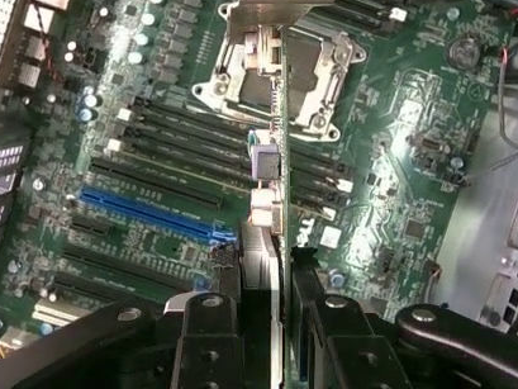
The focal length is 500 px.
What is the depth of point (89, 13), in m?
0.326
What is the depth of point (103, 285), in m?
0.333
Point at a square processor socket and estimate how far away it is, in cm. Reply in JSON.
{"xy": [322, 52], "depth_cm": 32.7}
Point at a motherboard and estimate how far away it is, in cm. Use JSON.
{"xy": [145, 108], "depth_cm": 32.1}
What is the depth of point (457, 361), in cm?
9.2
